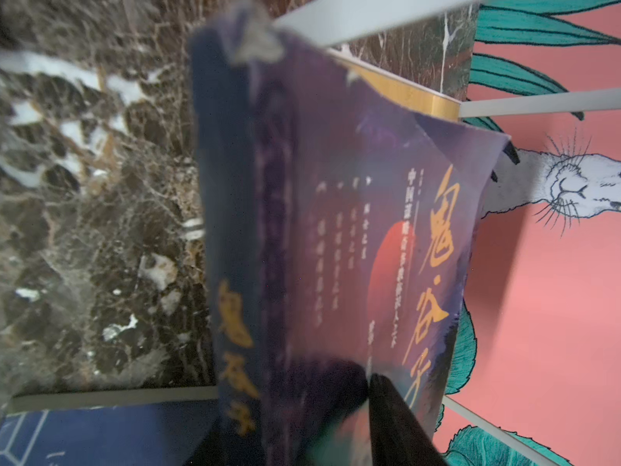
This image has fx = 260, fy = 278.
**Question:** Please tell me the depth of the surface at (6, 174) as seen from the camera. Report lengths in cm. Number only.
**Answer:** 8.1

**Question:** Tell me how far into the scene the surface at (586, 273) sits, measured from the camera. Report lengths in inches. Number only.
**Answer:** 11.8

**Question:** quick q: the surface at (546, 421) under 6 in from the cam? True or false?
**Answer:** False.

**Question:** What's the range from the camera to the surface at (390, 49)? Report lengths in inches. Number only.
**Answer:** 8.0

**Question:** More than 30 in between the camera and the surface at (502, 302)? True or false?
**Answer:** False.

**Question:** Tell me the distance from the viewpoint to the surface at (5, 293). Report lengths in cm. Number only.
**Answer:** 8.4

